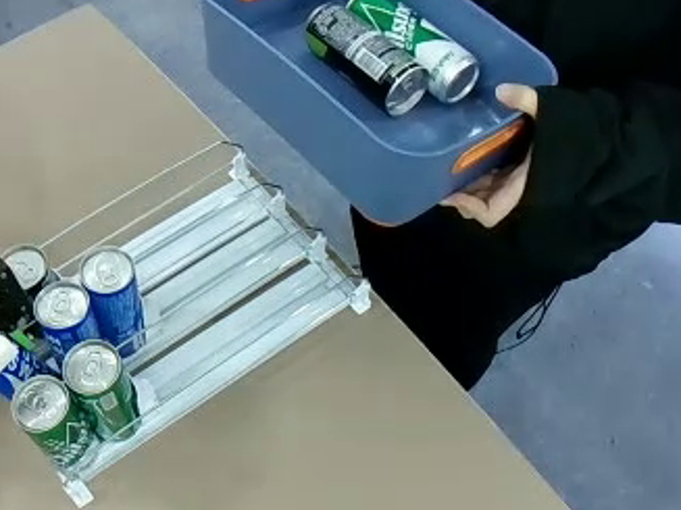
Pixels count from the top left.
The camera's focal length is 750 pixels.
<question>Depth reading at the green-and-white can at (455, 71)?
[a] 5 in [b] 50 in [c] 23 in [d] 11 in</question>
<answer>c</answer>
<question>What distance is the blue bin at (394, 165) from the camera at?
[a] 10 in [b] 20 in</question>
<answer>b</answer>
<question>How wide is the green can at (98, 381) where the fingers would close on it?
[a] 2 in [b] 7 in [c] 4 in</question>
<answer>a</answer>
